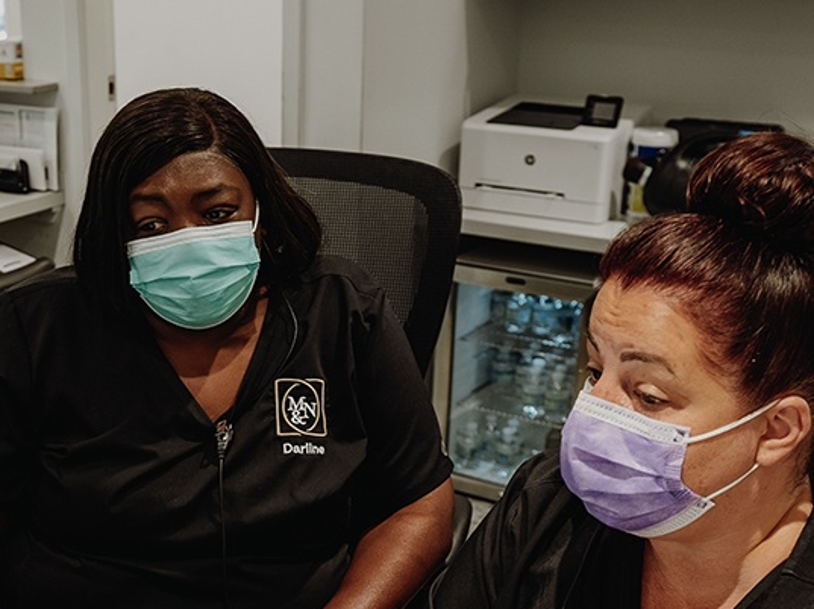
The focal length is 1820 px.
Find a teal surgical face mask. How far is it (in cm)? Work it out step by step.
Position in the image: (196, 271)
Opposite edges: (132, 287), (258, 258)
Span in pixels = sqrt((258 - 132)**2 + (287 - 258)**2) = 129 px
True span ~ 14.1 cm
Depth = focal length * true span / span in pixels = 1820 * 14.1 / 129 = 198.9 cm
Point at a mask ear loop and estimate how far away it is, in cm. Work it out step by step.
Position in the image: (731, 424)
Opposite edges: (687, 444), (778, 402)
Span in pixels = sqrt((778 - 687)**2 + (444 - 402)**2) = 100 px
True span ~ 8.8 cm
Depth = focal length * true span / span in pixels = 1820 * 8.8 / 100 = 160.2 cm
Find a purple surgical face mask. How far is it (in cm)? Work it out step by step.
Position in the image: (634, 467)
Opposite edges: (561, 440), (716, 497)
Span in pixels = sqrt((716 - 561)**2 + (497 - 440)**2) = 165 px
True span ~ 14.8 cm
Depth = focal length * true span / span in pixels = 1820 * 14.8 / 165 = 163.2 cm
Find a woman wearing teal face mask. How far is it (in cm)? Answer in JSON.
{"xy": [185, 477], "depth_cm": 199.6}
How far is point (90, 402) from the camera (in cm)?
199.9
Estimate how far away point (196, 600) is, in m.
2.016
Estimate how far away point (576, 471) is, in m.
1.675
